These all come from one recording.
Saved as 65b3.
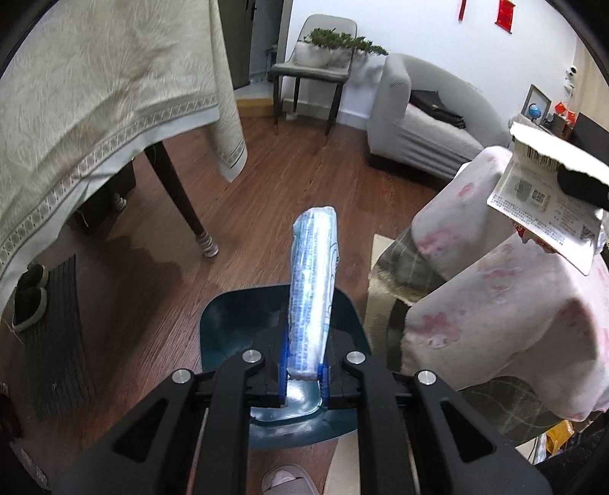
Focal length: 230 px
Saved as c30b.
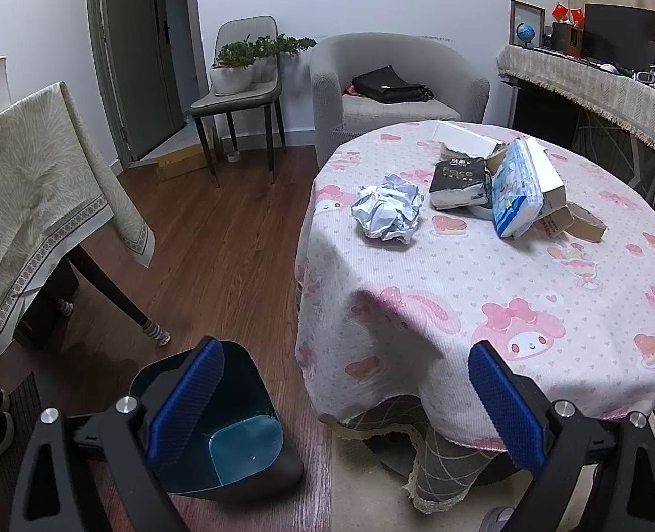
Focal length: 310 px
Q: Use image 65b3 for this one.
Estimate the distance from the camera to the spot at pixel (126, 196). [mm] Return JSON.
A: {"estimate_mm": 813}
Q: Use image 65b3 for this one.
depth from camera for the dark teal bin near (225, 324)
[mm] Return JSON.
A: {"estimate_mm": 361}
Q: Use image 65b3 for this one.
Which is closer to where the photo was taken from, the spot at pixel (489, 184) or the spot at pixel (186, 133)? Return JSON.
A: {"estimate": "spot at pixel (489, 184)"}
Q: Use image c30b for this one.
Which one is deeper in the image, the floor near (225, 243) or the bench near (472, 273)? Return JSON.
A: {"estimate": "floor"}
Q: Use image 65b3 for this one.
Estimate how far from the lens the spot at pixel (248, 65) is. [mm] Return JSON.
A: {"estimate_mm": 1986}
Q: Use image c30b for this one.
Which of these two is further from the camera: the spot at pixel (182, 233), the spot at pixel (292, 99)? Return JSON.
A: {"estimate": "spot at pixel (292, 99)"}
